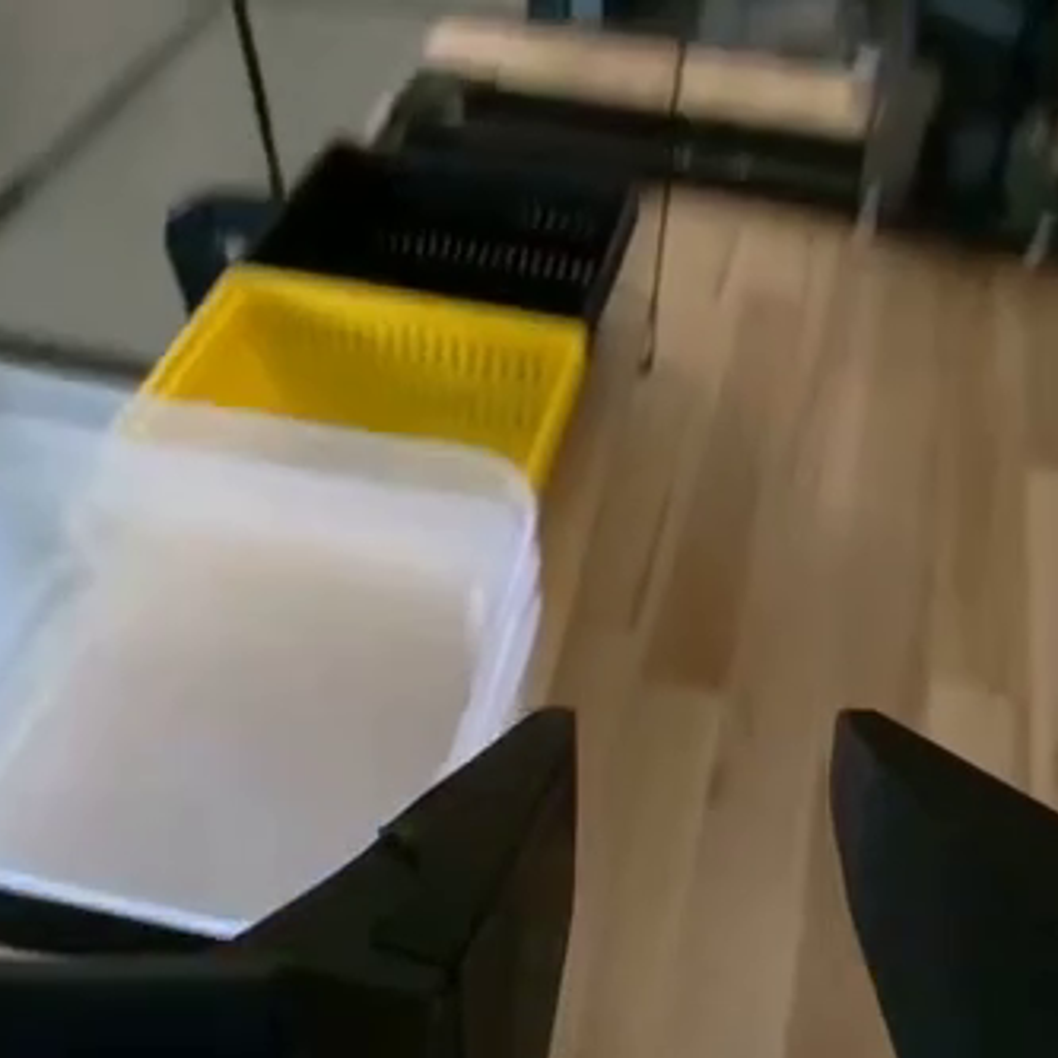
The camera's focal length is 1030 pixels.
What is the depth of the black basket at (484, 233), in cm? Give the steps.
True size ≈ 15.9 cm
Edge pixels: (289, 194), (620, 257)
Size in pixels = √((620 − 289)² + (257 − 194)²) = 337 px
Depth = focal length × true size / size in pixels = 1030 × 15.9 / 337 = 48.6 cm
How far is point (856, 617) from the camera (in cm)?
47.5
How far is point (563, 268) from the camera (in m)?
0.517
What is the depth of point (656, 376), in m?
0.569
